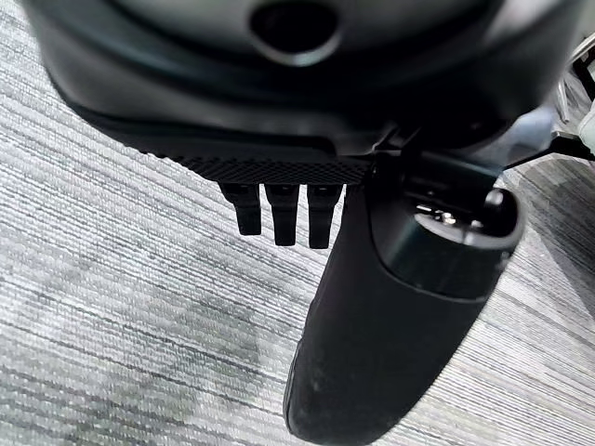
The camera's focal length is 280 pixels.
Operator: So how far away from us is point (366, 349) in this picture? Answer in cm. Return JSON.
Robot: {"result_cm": 6.2}
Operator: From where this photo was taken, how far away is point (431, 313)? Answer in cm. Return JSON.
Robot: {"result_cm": 5.6}
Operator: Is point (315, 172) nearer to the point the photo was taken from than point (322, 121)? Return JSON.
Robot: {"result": false}
